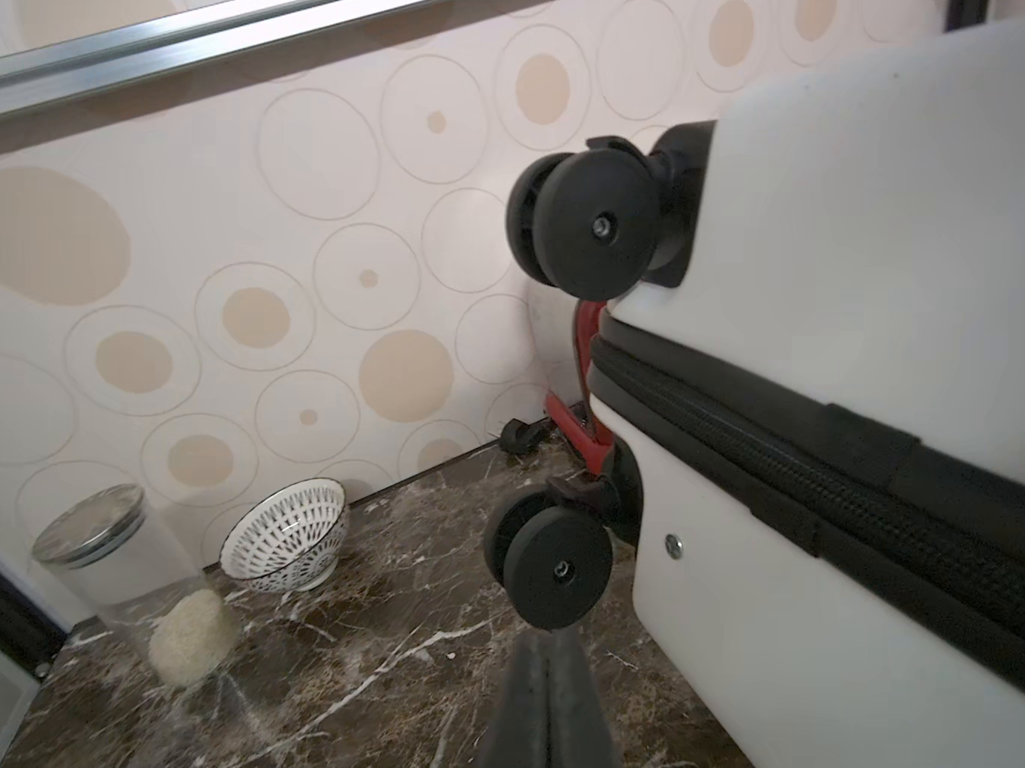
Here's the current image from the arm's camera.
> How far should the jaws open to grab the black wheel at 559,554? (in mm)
Approximately 55 mm
